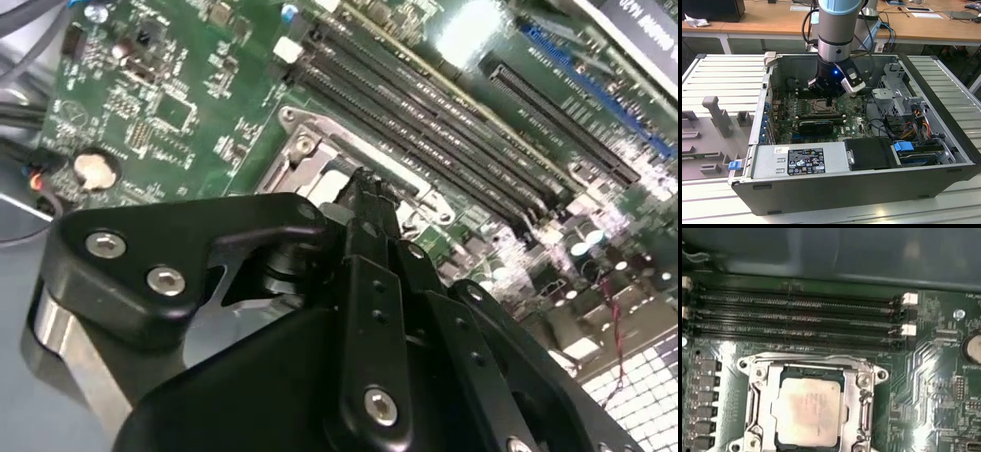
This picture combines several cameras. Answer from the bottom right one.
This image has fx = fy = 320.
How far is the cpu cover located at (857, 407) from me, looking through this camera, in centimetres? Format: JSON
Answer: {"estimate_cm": 20.5}
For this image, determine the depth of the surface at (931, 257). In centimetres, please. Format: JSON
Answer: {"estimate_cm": 18.3}
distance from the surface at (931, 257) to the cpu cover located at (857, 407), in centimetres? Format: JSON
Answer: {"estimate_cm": 10.1}
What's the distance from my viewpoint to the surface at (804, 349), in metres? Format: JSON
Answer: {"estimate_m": 0.214}
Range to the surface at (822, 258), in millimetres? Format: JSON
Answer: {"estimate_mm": 193}
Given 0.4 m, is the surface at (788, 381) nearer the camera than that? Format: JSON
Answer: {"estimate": true}
